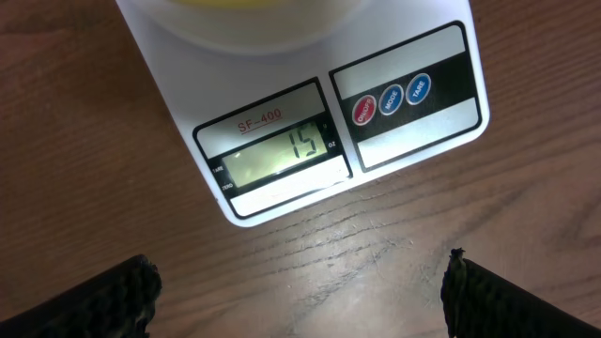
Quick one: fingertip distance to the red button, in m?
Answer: about 0.092m
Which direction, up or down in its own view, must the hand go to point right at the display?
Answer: up
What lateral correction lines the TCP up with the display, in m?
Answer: left by 0.002m
